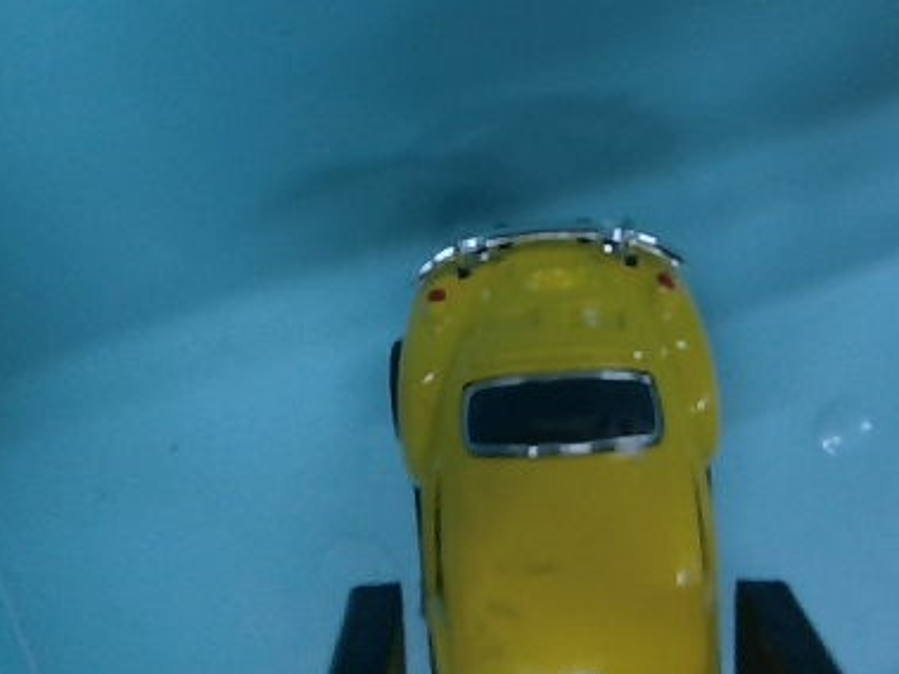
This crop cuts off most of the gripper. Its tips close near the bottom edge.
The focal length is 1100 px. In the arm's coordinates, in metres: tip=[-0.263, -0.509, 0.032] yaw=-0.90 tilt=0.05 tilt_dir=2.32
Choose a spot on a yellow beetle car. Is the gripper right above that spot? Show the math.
Yellow beetle car: at (565, 509)
Where the gripper would land: (570, 651)
Gap right in the picture ≈ 0.000 m
Gap up in the picture ≈ 0.028 m
Picture right, in the arm's axes = (cos(yaw), sin(yaw)) = (cos(-0.90), sin(-0.90)) = (0.622, -0.783)
Picture up, in the arm's axes = (-sin(yaw), cos(yaw)) = (0.783, 0.622)
Move = gap right * picture right + gap up * picture up = 0.000 * (0.622, -0.783) + 0.028 * (0.783, 0.622) = (0.022, 0.017) m
Goal = tip + move = (-0.263, -0.509) + (0.022, 0.017) = (-0.241, -0.492) m
Length of the move = sqrt(0.022^2 + 0.017^2) = 0.028 m
Lined up (within 0.02 m)? 0.028 >= 0.02, so no
